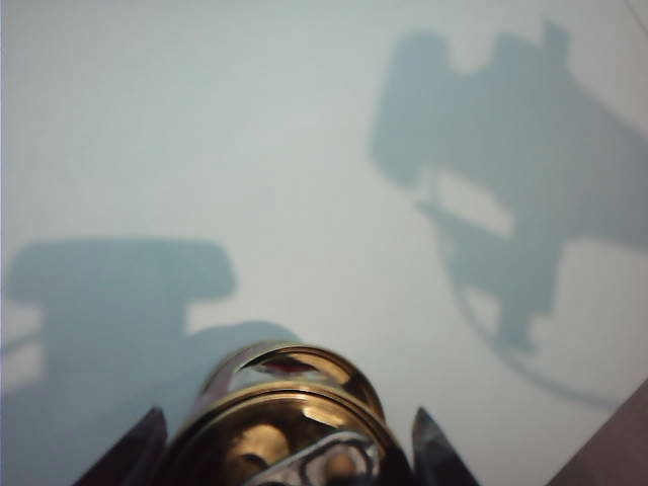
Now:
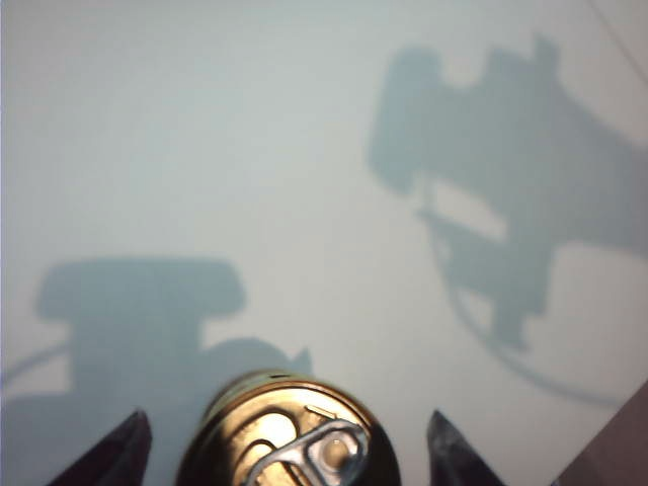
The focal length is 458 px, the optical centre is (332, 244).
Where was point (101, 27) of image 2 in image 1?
out of view
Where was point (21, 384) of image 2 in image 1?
out of view
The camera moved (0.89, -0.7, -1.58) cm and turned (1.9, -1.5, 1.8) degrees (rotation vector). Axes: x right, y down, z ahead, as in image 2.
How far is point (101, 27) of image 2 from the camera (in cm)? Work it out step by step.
Match in image 1: out of view, so can't triangulate
Estimated depth: about 23.5 cm
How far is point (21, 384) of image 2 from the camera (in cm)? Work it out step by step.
Match in image 1: out of view, so can't triangulate
Estimated depth: about 19.3 cm
